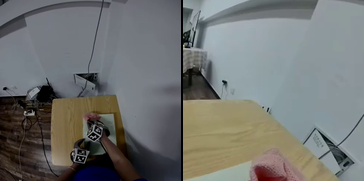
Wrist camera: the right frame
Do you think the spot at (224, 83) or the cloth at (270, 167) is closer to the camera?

The cloth at (270, 167)

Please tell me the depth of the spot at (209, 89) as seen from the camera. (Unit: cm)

211.2 cm

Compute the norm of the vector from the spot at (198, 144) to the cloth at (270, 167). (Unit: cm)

16.1 cm

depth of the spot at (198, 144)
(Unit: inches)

6.4 in

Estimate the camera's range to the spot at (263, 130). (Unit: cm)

29.2 cm

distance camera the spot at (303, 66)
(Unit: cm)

72.7 cm

